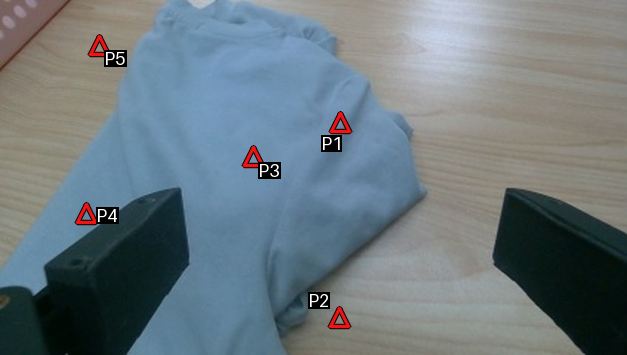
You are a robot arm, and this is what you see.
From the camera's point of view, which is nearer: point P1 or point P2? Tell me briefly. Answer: Point P2 sits closer.
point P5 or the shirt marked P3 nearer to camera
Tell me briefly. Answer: It's the shirt marked P3.
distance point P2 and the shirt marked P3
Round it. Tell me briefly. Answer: They're about 10 centimeters apart.
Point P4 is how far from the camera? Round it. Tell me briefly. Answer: It's about 21 centimeters away.
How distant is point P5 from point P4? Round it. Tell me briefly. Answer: Approximately 18 centimeters.
